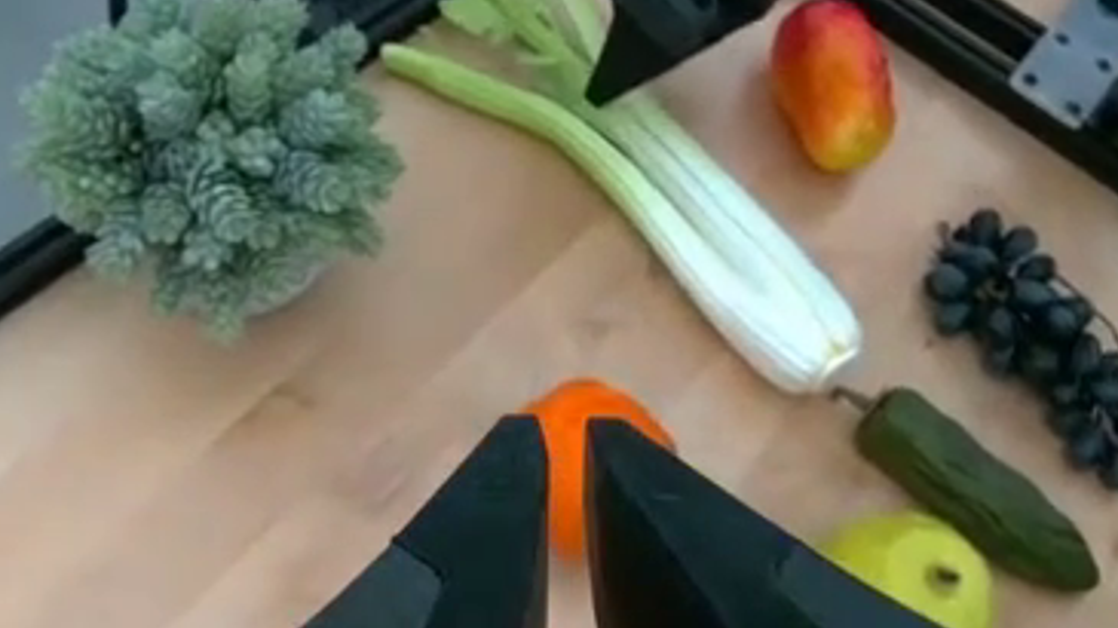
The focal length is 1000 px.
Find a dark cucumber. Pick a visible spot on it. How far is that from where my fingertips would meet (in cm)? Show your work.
Where the fingertips would meet: pixel (559, 462), depth ~ 11.0 cm
Dark cucumber: pixel (911, 442), depth ~ 46.7 cm
Ahead = object depth - fingertip depth = 46.7 - 11.0 = 35.7 cm
Right of the fingertips ~ 19.9 cm
Down from the fingertips ~ 5.4 cm
Straight-line distance = sqrt(ahead**2 + right**2 + down**2) = sqrt(35.7**2 + 19.9**2 + 5.4**2) = 41.2 cm
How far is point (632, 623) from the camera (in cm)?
8.3
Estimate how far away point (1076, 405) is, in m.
0.502
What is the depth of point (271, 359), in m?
0.469
